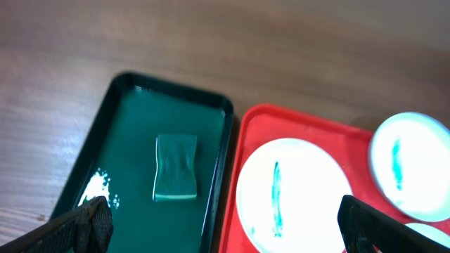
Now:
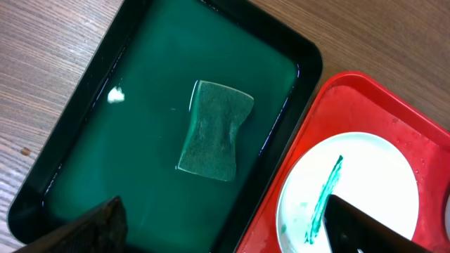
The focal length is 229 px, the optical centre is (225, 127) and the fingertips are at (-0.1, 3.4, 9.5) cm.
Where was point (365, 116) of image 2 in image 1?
[283, 130]
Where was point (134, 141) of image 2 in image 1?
[121, 187]
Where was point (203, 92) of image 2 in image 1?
[161, 141]
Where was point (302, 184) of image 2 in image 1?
[254, 189]
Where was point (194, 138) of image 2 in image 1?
[162, 172]
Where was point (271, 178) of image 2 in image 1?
[224, 187]
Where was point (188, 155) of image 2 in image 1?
[160, 184]
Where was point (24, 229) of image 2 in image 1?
out of view
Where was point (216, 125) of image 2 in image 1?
[175, 160]
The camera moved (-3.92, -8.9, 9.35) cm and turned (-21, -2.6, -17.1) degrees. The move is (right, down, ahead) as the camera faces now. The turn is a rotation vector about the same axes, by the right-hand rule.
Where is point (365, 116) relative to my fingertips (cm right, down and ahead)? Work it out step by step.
In image 1: (283, 130)
Lens distortion: small
With the camera's turn undone = (283, 130) rotated by (21, 2.6, 17.1) degrees = (307, 64)
Disparity in x = 307 − 365 = -58 px
Pixels from centre = 307 − 225 = 82 px
Depth = (focal length × move right − pixels from centre × move ahead) / disparity = (229 × (-3.92) − 82 × 9.35) / (-58) = (-897.68 − 766.7) / (-58) = -1664.38 / (-58) = 28.7 cm
Right of the camera ≈ 17.8 cm
Down from the camera ≈ -1.4 cm
From the fingertips = (right, down, depth) − fingertips = (17.8, -1.4, 28.7) − (-0.1, 3.4, 9.5) = (17.9, -4.8, 19.2) cm
Is that point where the fingertips would close? no
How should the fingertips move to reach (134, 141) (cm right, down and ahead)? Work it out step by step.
In image 1: (121, 187)
Lens distortion: small
With the camera's turn undone = (121, 187) rotated by (21, 2.6, 17.1) degrees = (133, 72)
Disparity in y = 72 − 141 = -69 px
Pixels from centre = 72 − 127 = -55 px
Depth = (focal length × move down − pixels from centre × move ahead) / disparity = (229 × (-8.9) − (-55) × 9.35) / (-69) = (-2038.1 − (-514.25)) / (-69) = -1523.85 / (-69) = 22.1 cm
Right of the camera = (x − centre x) × depth / focal length = (134 − 225) × 22.1 / 229 = -8.8 cm
Down from the camera = (y − centre y) × depth / focal length = (141 − 127) × 22.1 / 229 = 1.4 cm
From the fingertips = (right, down, depth) − fingertips = (-8.8, 1.4, 22.1) − (-0.1, 3.4, 9.5) = (-8.7, -2.0, 12.6) cm
Is that point where the fingertips would close? no
